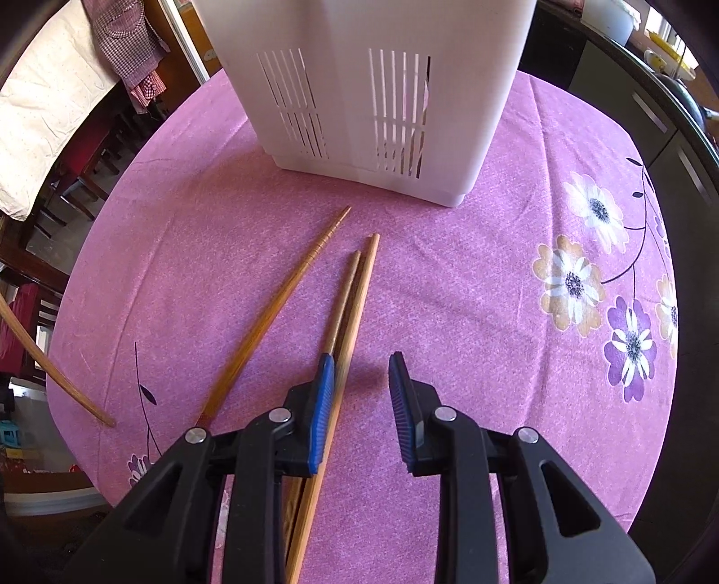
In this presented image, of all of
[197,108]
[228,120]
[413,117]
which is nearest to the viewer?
[413,117]

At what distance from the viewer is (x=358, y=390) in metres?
0.13

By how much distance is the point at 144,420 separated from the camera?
0.433 ft

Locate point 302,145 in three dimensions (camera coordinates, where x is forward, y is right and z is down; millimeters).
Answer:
(144, -32, -89)

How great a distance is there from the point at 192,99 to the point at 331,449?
1.353ft

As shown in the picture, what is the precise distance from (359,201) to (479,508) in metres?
0.16

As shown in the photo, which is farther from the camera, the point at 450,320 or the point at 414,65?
the point at 450,320

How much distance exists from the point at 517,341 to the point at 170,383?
20.5cm

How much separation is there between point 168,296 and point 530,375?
0.23 meters

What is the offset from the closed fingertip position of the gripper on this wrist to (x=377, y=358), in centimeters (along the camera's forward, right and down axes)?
(0.5, 0.9, -0.6)

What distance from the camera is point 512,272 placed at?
14.0 centimetres

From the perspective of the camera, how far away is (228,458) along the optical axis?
0.209 feet

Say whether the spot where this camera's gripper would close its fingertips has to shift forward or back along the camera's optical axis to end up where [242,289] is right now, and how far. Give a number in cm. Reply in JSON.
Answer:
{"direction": "forward", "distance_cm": 2.3}

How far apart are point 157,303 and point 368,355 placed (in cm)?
14.8

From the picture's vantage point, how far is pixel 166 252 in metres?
0.17

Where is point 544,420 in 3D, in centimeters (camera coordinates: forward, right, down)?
(11.3, 10.1, 6.7)

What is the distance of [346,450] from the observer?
121 mm

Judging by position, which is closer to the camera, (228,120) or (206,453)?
(206,453)

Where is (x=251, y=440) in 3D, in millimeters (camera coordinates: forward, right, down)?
(66, -30, 40)

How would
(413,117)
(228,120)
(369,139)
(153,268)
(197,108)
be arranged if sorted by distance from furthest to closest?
(197,108) → (228,120) → (153,268) → (369,139) → (413,117)

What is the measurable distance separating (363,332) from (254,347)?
59 millimetres

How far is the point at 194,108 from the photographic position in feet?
0.77

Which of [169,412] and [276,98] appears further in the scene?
[169,412]

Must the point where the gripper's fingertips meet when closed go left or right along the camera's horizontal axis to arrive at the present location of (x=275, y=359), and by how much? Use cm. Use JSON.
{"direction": "left", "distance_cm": 4.4}

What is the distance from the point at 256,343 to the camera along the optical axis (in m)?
0.14

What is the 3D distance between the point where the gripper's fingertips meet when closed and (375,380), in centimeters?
0.9

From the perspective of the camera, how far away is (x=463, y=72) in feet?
0.22
